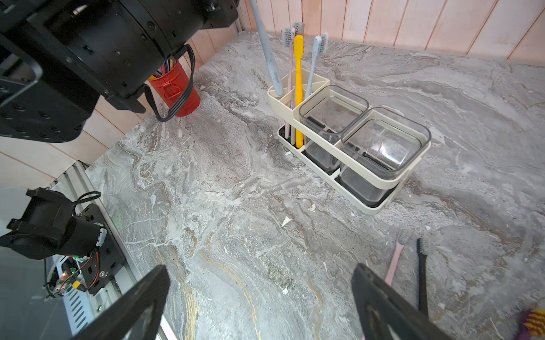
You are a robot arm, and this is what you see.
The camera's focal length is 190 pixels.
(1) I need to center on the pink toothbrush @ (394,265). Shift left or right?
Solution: To center on the pink toothbrush @ (394,265), the arm must translate right.
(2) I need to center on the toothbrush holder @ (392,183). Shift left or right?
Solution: To center on the toothbrush holder @ (392,183), the arm must translate right.
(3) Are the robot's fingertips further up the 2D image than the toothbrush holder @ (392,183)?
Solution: No.
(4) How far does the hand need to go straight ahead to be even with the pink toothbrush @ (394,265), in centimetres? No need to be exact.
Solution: Measured along the approach axis, the fingertips are short of the pink toothbrush @ (394,265) by 11cm.
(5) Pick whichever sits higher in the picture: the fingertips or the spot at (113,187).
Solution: In the picture, the spot at (113,187) appears higher than the fingertips.
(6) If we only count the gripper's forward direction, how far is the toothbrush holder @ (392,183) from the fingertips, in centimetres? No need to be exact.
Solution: Only counting the approach direction, the toothbrush holder @ (392,183) is forward of the fingertip plane by 13cm.
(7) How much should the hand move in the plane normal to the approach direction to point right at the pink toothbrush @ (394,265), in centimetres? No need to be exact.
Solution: The sideways and vertical offset from the gripper's axis to the pink toothbrush @ (394,265) is 18cm to the right and 14cm down.
